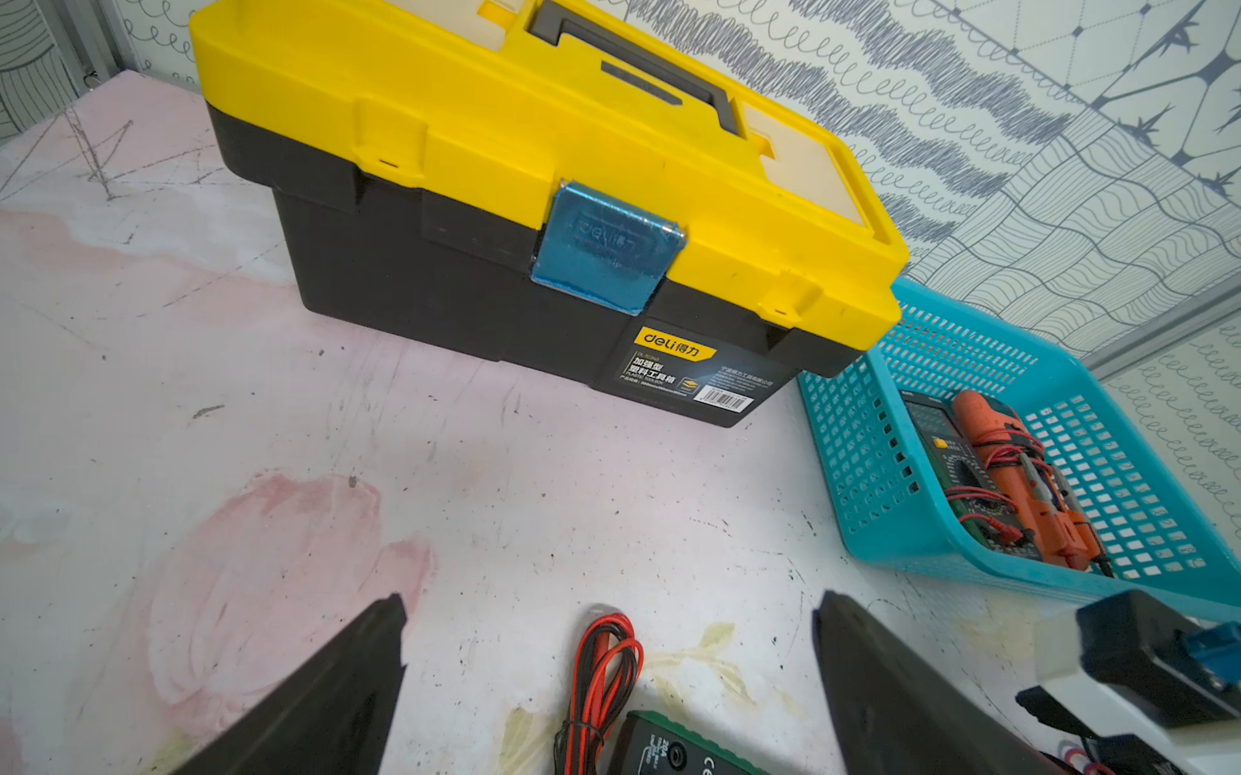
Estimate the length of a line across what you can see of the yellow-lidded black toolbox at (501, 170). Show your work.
Actual span: about 33.1 cm
Edges: (201, 87), (893, 280)
Span in pixels = sqrt((893 - 201)^2 + (280 - 87)^2) = 718 px
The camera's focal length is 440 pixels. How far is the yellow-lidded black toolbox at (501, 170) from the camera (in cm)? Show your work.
Distance from the camera = focal length * actual span / span in pixels = 440 * 33.1 / 718 = 20.3 cm
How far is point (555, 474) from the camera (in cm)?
28.9
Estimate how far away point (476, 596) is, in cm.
23.4
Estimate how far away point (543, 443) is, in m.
0.30
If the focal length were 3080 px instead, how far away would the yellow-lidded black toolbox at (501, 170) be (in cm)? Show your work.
Distance from the camera = focal length * actual span / span in pixels = 3080 * 33.1 / 718 = 142.0 cm
